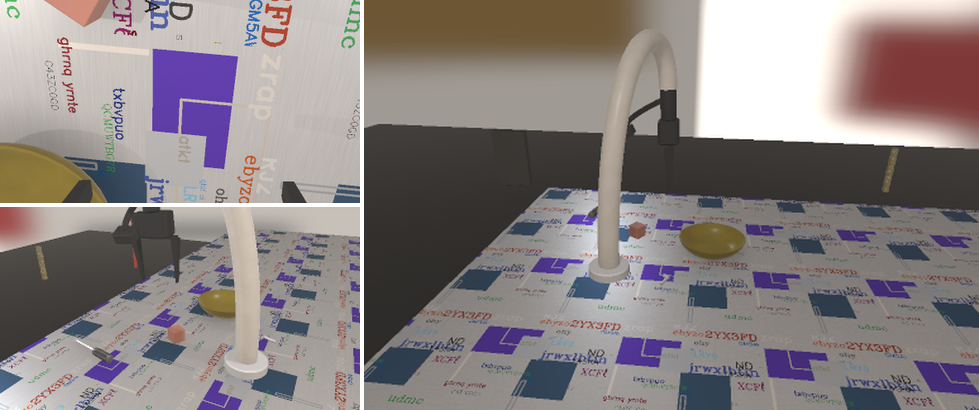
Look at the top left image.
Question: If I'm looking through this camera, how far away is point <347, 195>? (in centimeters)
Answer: 28.4

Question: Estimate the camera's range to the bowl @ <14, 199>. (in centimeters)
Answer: 33.0

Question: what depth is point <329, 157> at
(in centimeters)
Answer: 27.0

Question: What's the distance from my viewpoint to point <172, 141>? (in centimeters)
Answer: 28.4

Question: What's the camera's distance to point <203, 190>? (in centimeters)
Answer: 30.3

